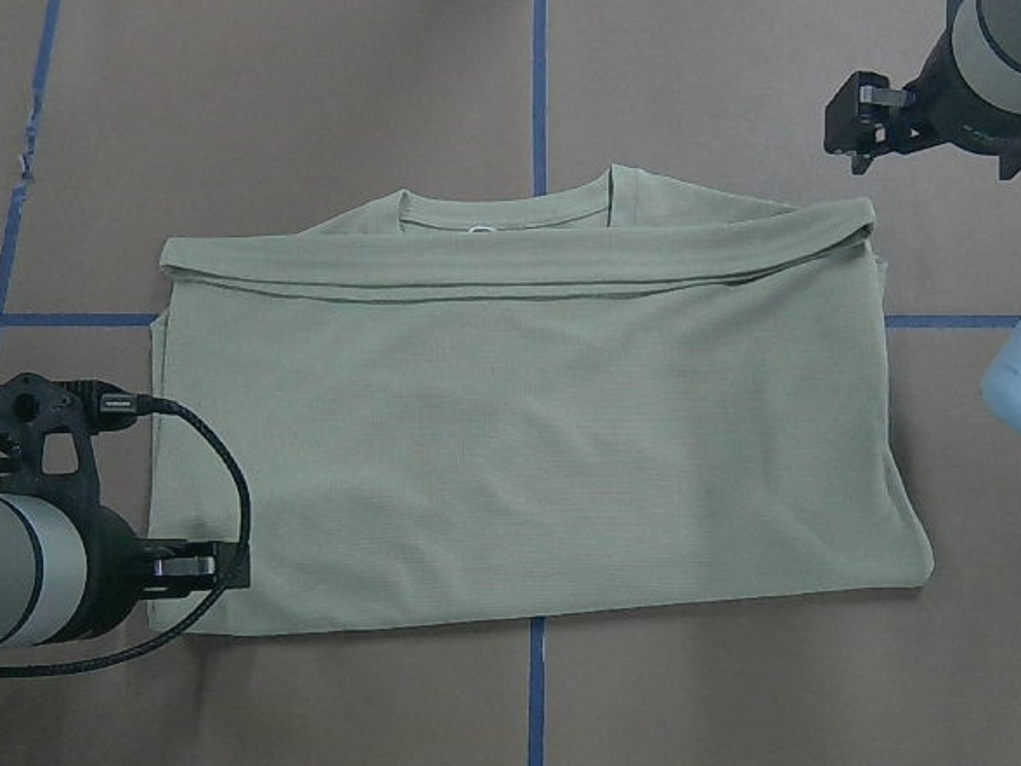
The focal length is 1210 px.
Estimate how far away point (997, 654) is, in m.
0.82
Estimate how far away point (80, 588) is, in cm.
58.7
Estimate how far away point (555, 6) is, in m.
1.00
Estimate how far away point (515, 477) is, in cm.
84.2
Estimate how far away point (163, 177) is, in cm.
93.6
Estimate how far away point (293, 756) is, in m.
0.79
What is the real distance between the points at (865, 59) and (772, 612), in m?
0.47
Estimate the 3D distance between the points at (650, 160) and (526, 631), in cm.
38.9
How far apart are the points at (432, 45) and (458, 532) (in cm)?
42.0
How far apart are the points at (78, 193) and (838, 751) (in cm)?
69.5
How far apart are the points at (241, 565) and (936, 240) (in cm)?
56.9
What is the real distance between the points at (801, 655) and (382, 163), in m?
0.49
